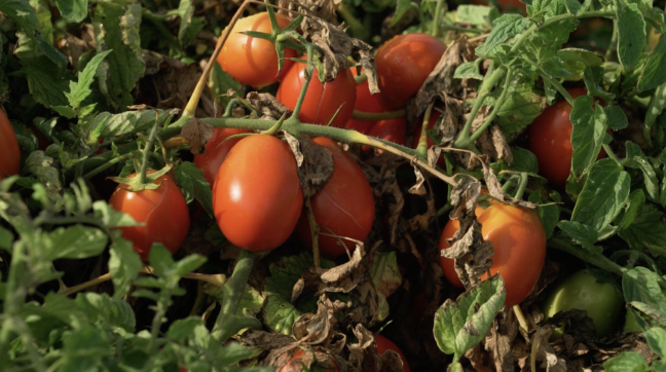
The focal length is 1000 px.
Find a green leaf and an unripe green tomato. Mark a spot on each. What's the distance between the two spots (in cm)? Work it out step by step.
Green leaf: at (586, 134), depth ≈ 58.5 cm
Unripe green tomato: at (588, 301), depth ≈ 62.3 cm
Gap in the image plane ≈ 10.3 cm
Depth gap = 62.3 − 58.5 = 3.8 cm
Total distance = √(gap in the image plane² + depth gap²) = √(10.3² + 3.8²) = 11.0 cm
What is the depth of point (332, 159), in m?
0.586
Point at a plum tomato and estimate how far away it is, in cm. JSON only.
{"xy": [340, 205], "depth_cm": 58.1}
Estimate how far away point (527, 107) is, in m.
0.638
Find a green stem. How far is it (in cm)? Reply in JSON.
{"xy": [587, 256], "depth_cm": 61.6}
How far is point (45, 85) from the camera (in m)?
0.614
